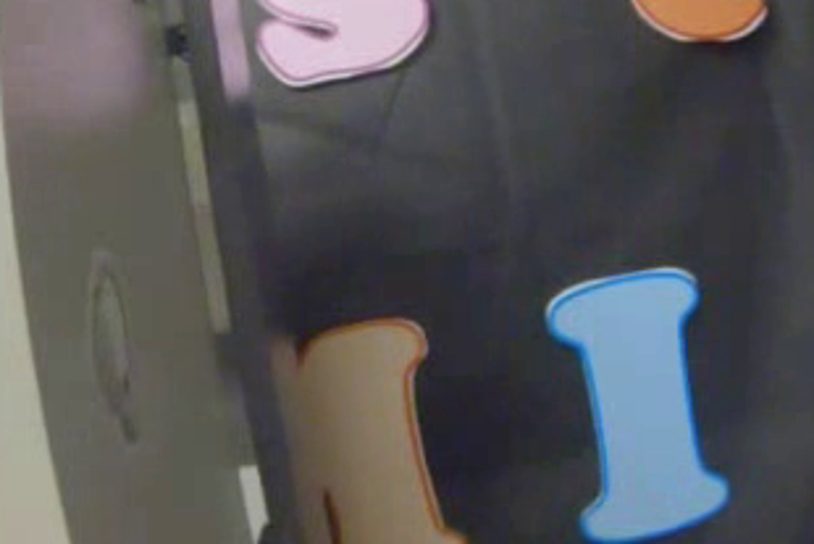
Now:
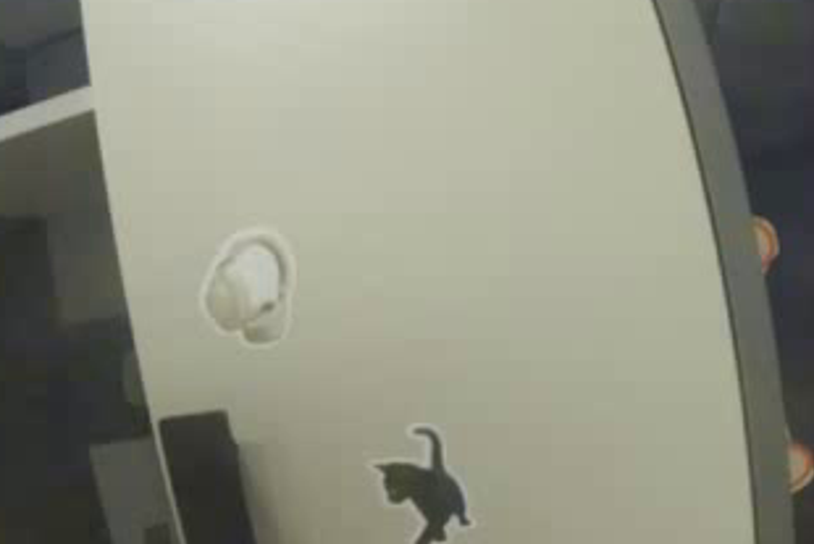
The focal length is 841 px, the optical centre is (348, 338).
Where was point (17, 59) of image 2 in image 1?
out of view
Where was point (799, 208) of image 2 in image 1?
[447, 312]
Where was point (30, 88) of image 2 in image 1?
out of view
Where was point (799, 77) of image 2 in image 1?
[458, 182]
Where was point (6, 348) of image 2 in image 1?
out of view
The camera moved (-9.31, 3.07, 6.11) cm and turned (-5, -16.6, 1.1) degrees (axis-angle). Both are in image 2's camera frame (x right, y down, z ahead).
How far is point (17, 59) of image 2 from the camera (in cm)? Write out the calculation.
In image 1: out of view, so can't triangulate
Depth ≈ 69.9 cm
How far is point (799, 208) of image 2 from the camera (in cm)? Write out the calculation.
In image 1: (447, 312)
Lens distortion: too large to triangulate
Depth ≈ 70.4 cm
